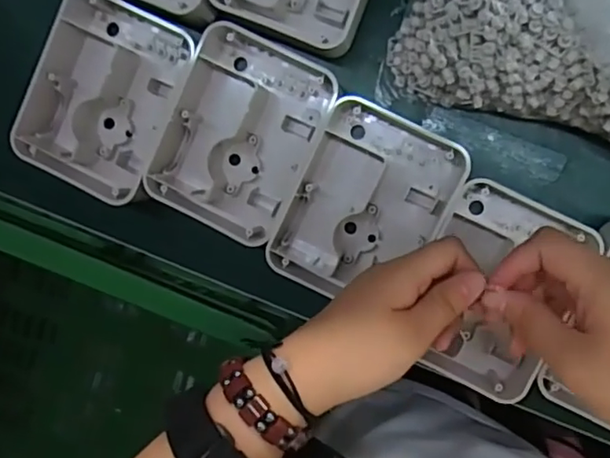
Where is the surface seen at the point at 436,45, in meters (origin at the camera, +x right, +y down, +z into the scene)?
(0.083, -0.115, 0.363)

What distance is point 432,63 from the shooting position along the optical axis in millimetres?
372

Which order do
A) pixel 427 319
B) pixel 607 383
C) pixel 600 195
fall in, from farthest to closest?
pixel 600 195
pixel 427 319
pixel 607 383

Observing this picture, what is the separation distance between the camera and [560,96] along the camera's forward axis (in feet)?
1.13

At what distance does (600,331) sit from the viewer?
0.820 feet

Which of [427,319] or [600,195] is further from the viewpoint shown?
[600,195]

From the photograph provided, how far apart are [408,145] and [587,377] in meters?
0.21

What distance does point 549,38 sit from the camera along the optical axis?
12.68 inches

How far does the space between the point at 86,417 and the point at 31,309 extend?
0.17m

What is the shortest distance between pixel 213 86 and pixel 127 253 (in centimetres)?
14.4

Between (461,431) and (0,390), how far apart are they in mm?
696

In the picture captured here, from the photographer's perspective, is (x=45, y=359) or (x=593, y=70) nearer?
(x=593, y=70)

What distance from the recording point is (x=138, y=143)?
0.44 meters

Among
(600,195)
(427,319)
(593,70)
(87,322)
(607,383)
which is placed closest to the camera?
(607,383)

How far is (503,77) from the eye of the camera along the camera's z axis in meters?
0.35

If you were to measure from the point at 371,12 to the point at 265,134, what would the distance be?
0.11m

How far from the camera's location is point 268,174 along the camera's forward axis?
429 millimetres

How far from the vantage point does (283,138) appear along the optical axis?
16.92 inches

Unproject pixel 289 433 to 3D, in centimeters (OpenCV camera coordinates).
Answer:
(-0.7, 9.5, 27.1)

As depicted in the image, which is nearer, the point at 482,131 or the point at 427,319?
the point at 427,319

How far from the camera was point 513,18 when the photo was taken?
12.73 inches

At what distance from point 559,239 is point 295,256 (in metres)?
0.20

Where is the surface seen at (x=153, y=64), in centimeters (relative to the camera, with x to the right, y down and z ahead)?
(-11.1, -12.0, 43.1)
